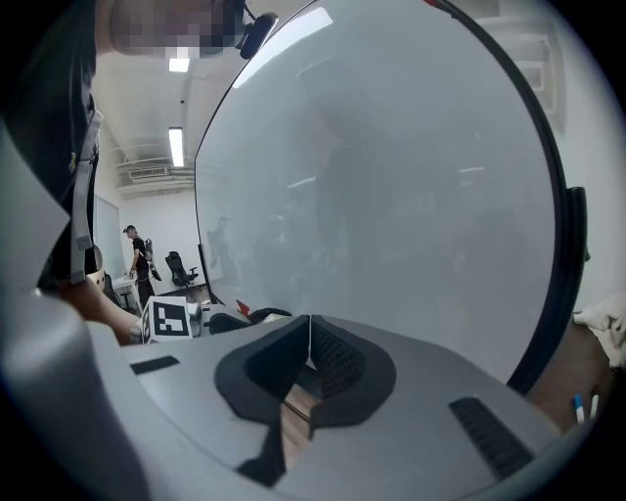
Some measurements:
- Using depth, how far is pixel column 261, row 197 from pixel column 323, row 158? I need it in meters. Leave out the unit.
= 0.159
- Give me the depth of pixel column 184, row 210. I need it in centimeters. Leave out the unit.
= 298.7
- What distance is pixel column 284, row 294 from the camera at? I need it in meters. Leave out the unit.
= 0.287
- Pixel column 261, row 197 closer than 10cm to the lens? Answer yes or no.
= No
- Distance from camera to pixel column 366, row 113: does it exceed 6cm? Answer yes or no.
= Yes
